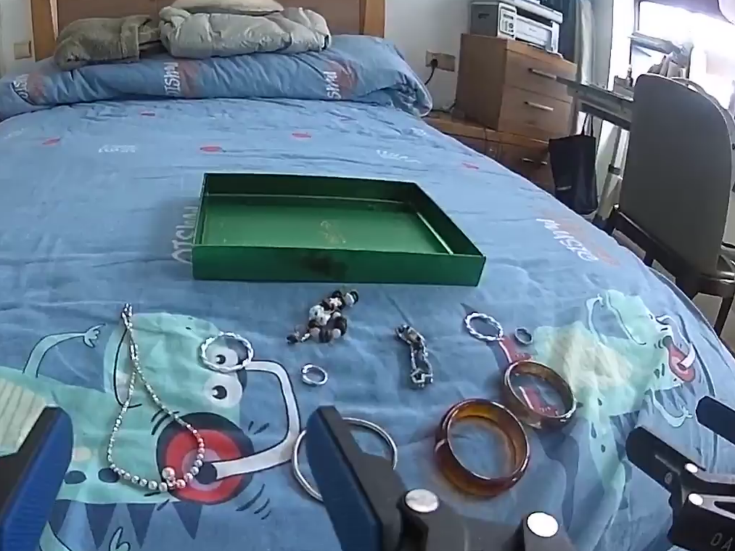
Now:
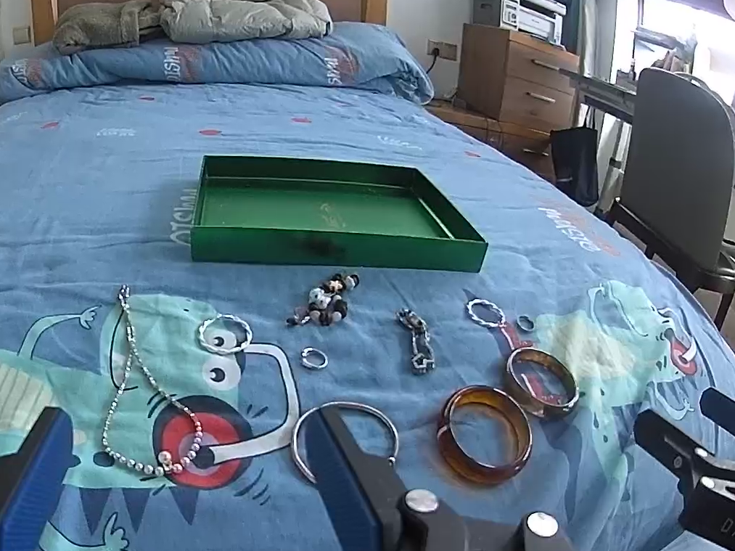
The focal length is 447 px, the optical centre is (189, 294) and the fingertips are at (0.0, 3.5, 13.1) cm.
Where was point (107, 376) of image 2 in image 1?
[111, 394]
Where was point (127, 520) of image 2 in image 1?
[132, 535]
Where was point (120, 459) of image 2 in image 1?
[124, 476]
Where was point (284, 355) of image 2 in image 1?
[284, 372]
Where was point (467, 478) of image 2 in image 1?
[465, 490]
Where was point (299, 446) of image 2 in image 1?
[299, 462]
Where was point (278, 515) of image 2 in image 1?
[279, 529]
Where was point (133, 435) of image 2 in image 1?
[137, 452]
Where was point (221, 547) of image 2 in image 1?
out of view
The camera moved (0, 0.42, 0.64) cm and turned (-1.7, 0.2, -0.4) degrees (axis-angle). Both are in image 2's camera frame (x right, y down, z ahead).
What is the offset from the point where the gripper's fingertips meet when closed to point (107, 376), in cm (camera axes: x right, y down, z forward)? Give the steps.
Same point in image 1: (111, 394)
Lens distortion: small
With the camera's turn undone = (111, 394) rotated by (1.7, -0.2, 0.4) degrees = (109, 380)
Shift in y = 380 - 376 = 4 px, too small to triangulate
Depth by eye ≈ 30.8 cm
Right of the camera ≈ -5.9 cm
Down from the camera ≈ 5.8 cm
From the fingertips = (right, down, depth) - fingertips = (-5.9, 5.8, 30.8) - (0.0, 3.5, 13.1) = (-5.9, 2.3, 17.7) cm
Between the fingers? no
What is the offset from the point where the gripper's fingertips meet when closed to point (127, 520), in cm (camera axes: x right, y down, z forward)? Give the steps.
Same point in image 1: (132, 535)
Lens distortion: too large to triangulate
Depth by eye ≈ 22.1 cm
Right of the camera ≈ -3.4 cm
Down from the camera ≈ 12.4 cm
From the fingertips = (right, down, depth) - fingertips = (-3.4, 12.4, 22.1) - (0.0, 3.5, 13.1) = (-3.4, 8.9, 9.0) cm
Between the fingers? no
